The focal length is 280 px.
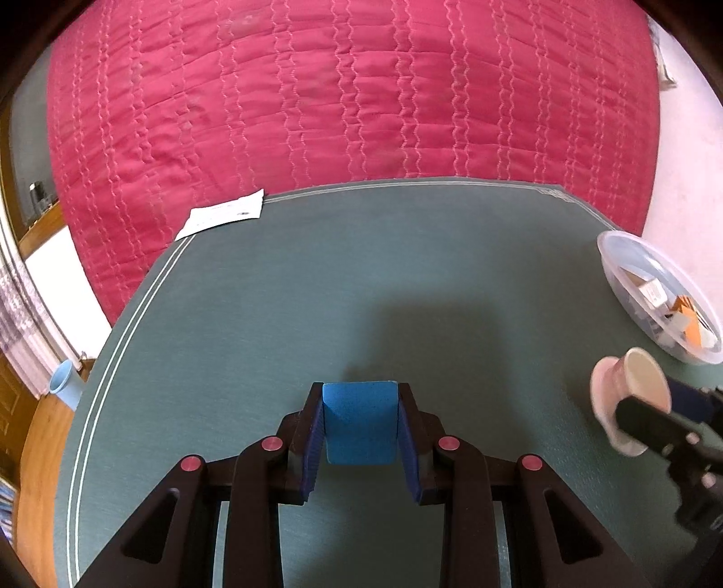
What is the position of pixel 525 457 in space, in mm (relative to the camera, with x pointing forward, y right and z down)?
(66, 50, 43)

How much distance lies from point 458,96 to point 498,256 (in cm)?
35.0

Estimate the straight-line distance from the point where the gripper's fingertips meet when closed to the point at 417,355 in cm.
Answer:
5.6

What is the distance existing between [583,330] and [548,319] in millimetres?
36

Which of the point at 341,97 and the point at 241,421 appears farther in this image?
the point at 341,97

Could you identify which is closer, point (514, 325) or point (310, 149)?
point (514, 325)

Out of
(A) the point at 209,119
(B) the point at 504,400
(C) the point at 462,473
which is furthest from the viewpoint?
(A) the point at 209,119

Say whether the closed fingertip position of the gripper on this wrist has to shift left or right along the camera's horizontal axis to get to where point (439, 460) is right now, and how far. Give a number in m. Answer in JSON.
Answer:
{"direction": "right", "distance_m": 0.024}

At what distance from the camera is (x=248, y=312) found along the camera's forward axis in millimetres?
214

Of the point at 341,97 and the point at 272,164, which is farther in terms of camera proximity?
the point at 272,164

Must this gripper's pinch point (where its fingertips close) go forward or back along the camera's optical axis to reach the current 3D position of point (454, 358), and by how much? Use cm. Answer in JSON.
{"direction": "forward", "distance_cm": 3.8}

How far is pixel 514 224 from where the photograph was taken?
308mm

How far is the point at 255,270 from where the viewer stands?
0.851 feet

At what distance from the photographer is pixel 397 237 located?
0.940ft

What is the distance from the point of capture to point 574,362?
0.155 meters

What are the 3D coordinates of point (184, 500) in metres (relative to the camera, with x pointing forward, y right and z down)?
(0.048, -0.046, 0.047)

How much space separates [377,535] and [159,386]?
17.7 cm

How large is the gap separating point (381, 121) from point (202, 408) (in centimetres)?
47.9

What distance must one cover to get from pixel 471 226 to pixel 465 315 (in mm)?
160

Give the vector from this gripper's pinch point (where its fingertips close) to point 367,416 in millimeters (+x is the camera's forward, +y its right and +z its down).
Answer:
(-25, 2, 5)

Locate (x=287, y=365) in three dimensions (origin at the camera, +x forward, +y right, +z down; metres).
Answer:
(0.174, -0.049, 0.031)

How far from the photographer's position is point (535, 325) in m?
0.183

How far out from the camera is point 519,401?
0.141 m

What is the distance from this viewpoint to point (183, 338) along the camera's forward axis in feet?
0.646

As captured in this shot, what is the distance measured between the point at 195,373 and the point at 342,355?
0.109 m

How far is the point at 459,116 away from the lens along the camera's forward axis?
0.385m

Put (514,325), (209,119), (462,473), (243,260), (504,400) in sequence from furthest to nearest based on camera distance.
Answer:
1. (209,119)
2. (243,260)
3. (514,325)
4. (504,400)
5. (462,473)
